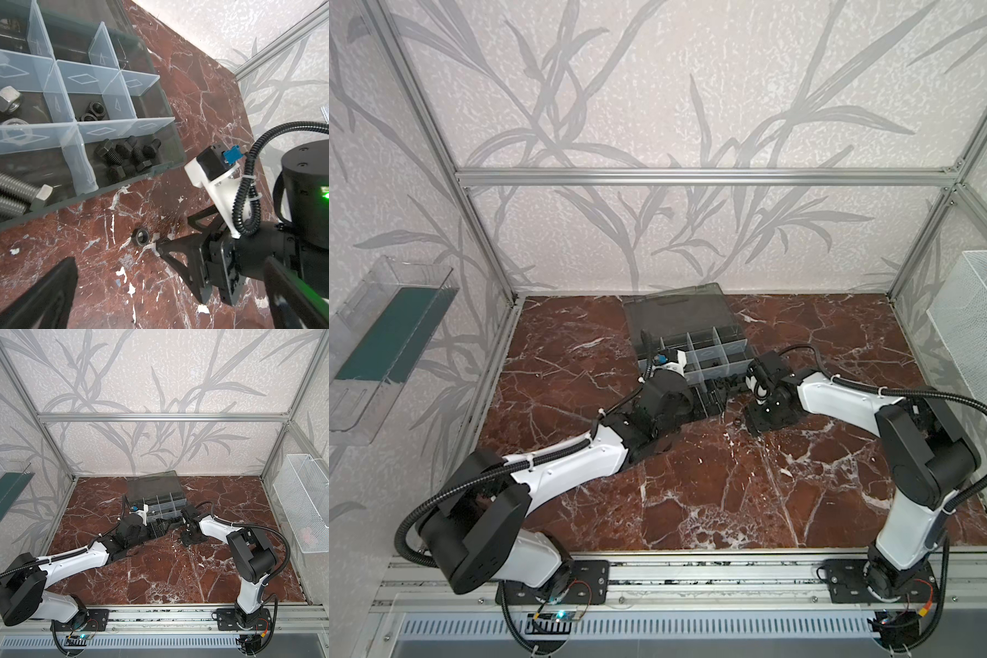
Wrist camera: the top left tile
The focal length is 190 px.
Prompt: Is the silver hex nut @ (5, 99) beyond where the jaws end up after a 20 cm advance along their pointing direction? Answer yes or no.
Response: no

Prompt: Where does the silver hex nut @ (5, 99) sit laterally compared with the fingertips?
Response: 5.9 in left

